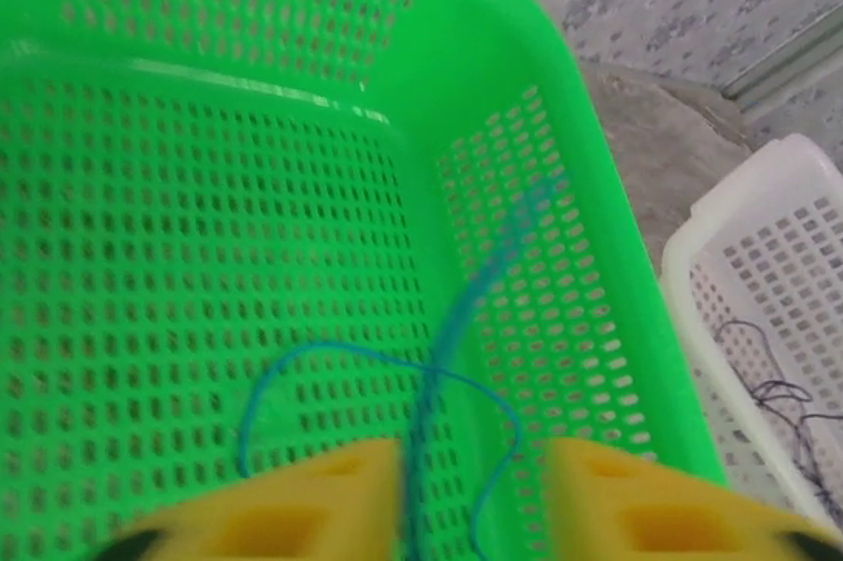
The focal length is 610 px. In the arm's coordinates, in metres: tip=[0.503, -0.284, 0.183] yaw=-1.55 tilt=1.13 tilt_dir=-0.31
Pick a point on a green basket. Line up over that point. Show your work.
Green basket: at (194, 105)
Going straight down, the gripper lands at: (209, 558)
Error right in the image ≈ -0.048 m
Error up in the image ≈ 0.175 m
Image right, in the arm's axes = (cos(yaw), sin(yaw)) = (cos(-1.55), sin(-1.55)) = (0.021, -1.000)
Image up, in the arm's axes = (-sin(yaw), cos(yaw)) = (1.000, 0.021)
Move = error right × image right + error up × image up = -0.048 × (0.021, -1.000) + 0.175 × (1.000, 0.021) = (0.174, 0.052) m
Target = tip + move = (0.503, -0.284) + (0.174, 0.052) = (0.677, -0.232) m
Distance to move = √(0.174² + 0.052²) = 0.182 m
Already lined up (within 0.02 m)? 0.182 ≥ 0.02, so no
